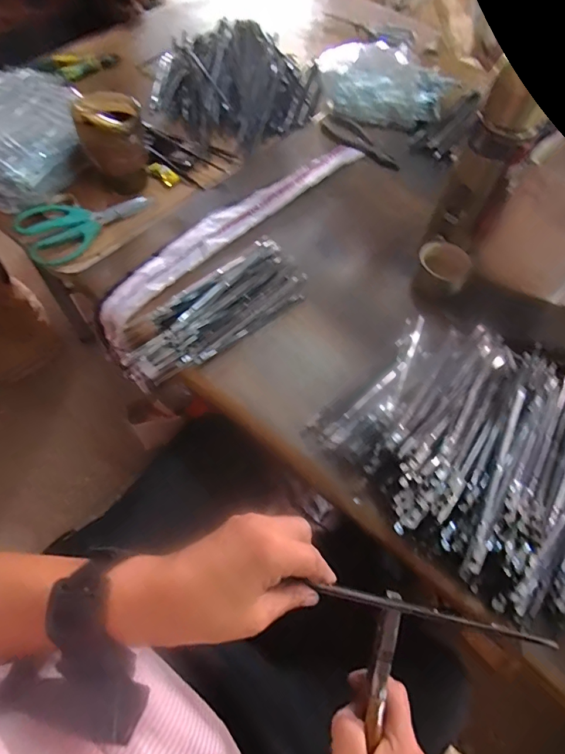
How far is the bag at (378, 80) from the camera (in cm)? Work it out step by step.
Edges: (318, 73), (458, 96)
Physical size across the line of sight ≈ 24.3 cm
Apparent size = √((458 - 318)² + (96 - 73)²) = 142 px
Focal length ≈ 430 px
Distance = focal length · physical size / apparent size = 430 · 24.3 / 142 = 73.6 cm
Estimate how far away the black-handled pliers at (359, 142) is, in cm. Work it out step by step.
Edges: (319, 121), (397, 162)
Physical size across the line of sight ≈ 14.2 cm
Apparent size = √((397 - 319)² + (162 - 121)²) = 88 px
Distance = focal length · physical size / apparent size = 430 · 14.2 / 88 = 69.4 cm
